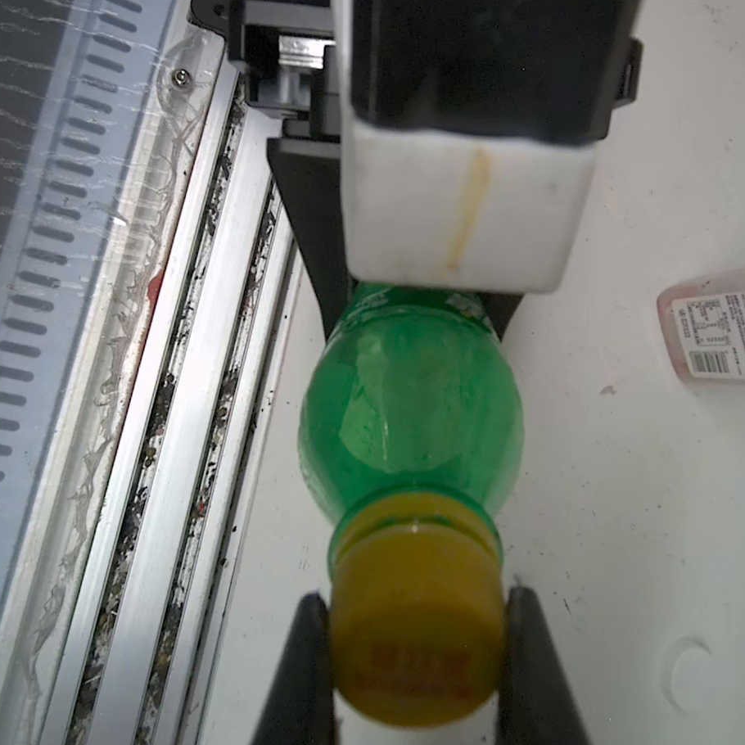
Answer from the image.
1. With the gripper opened to 6 cm, will the yellow cap located at 417,557 fit between the fingers?
Yes.
2. I'm wondering how far the green bottle located at 396,615 is from the yellow cap located at 417,557.
0.8 cm.
3. Distance of the green bottle located at 396,615 from the lens?
8.2 cm.
